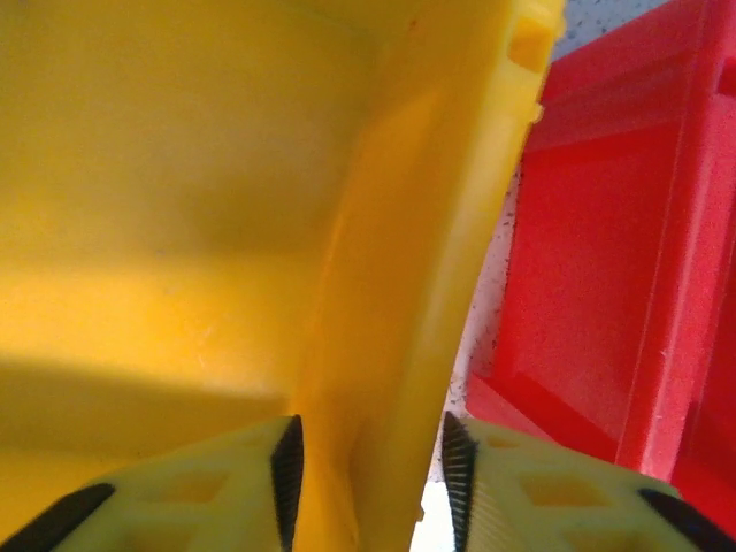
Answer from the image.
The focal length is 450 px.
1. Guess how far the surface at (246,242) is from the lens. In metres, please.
0.134 m.
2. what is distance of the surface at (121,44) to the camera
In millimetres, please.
118 mm.
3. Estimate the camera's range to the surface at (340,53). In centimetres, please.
13.2 cm.
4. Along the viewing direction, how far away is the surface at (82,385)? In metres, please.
0.128 m.
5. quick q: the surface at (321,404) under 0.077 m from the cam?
No.
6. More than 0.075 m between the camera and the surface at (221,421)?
Yes.
